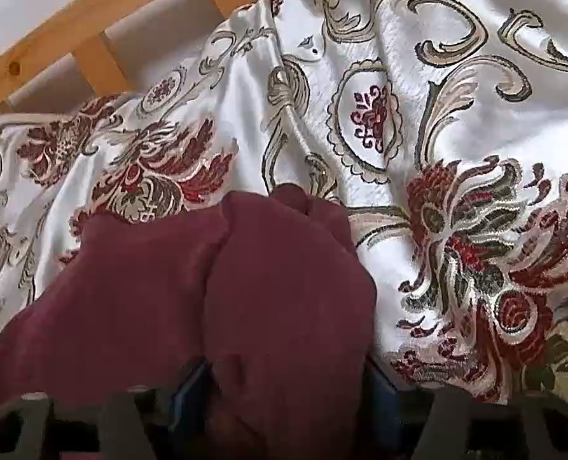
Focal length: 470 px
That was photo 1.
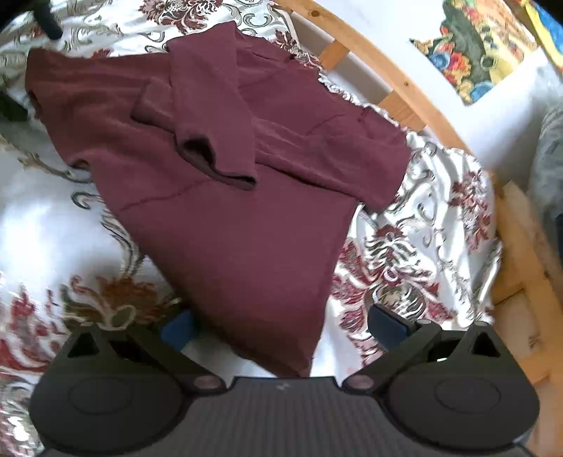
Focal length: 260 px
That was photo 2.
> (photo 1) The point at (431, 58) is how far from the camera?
About 22.3 cm.
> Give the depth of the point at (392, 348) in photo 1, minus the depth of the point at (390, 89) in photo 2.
-35.9 cm.
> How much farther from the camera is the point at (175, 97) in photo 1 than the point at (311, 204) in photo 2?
17.4 cm.
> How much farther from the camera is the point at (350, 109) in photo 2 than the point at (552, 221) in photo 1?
32.8 cm.
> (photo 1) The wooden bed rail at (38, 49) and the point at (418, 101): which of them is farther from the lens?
The wooden bed rail at (38, 49).
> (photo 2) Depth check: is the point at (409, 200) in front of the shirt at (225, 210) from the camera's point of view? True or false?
False.
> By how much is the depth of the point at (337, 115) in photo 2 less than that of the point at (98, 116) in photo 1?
11.9 cm.
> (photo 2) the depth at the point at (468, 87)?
About 46.6 cm.
